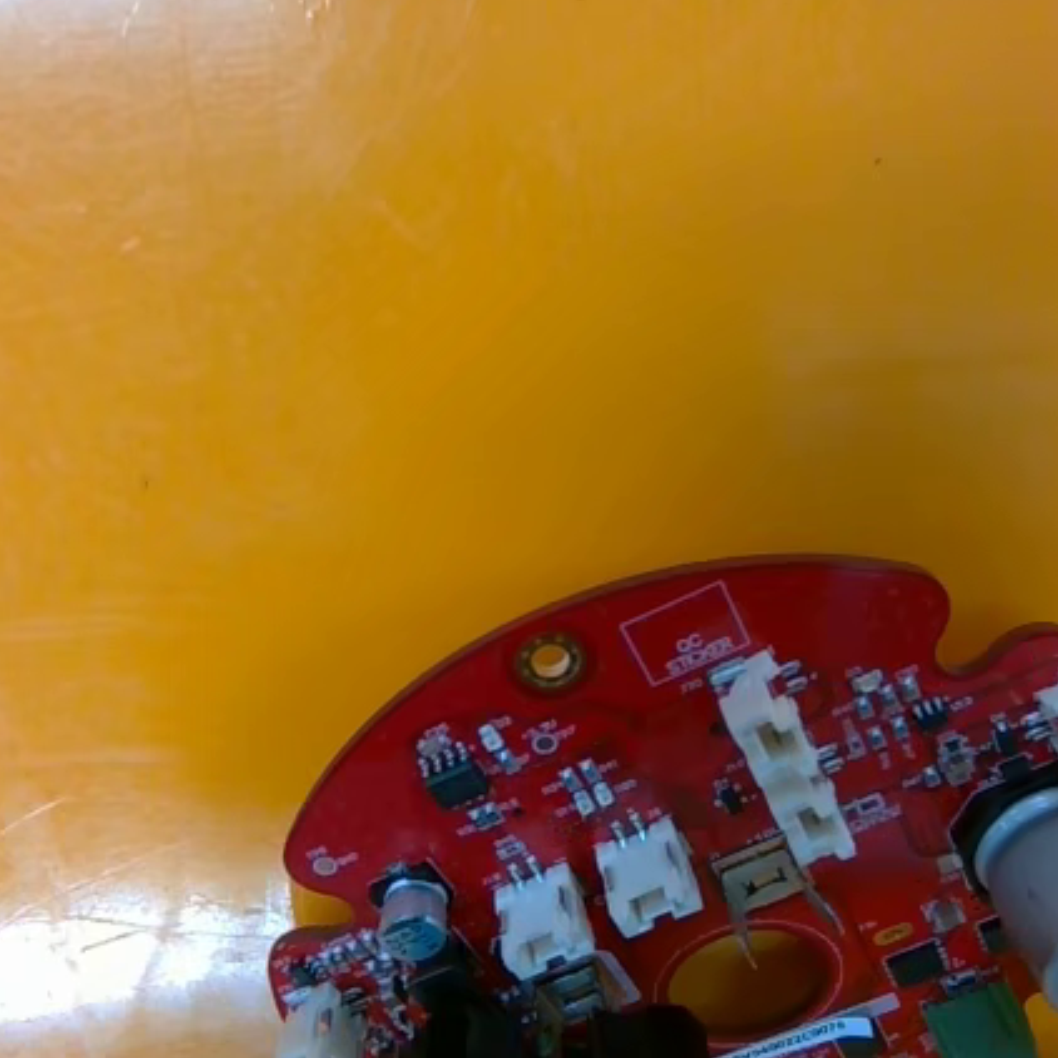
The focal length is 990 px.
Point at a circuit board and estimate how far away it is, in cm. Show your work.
Pixel: (580, 733)
Opposite edges: (314, 794), (979, 889)
Size in the image = √((979 − 314)² + (889 − 794)²) = 672 px
Physical size ≈ 6.7 cm
Distance = focal length × physical size ÷ size in the image = 990 × 6.7 ÷ 672 = 9.9 cm
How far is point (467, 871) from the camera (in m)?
0.097
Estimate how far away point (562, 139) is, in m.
0.084
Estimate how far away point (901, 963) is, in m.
0.105
